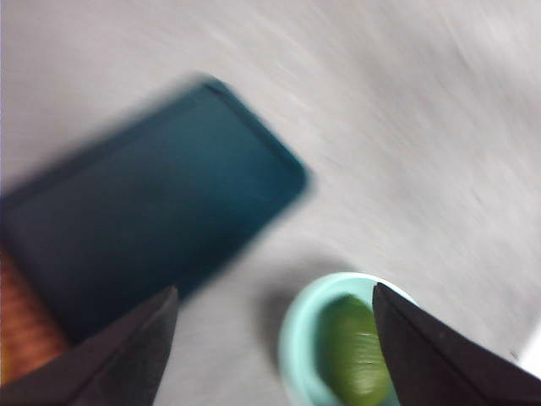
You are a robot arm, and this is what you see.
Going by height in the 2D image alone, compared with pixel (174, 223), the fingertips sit lower.
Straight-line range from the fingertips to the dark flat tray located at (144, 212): 235 millimeters.
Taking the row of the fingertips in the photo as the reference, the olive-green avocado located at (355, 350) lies below it.
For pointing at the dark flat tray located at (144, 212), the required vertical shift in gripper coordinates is down.
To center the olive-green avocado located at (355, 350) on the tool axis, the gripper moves 57 millimeters right and 129 millimeters down.
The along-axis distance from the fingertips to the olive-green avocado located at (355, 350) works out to 122 millimeters.
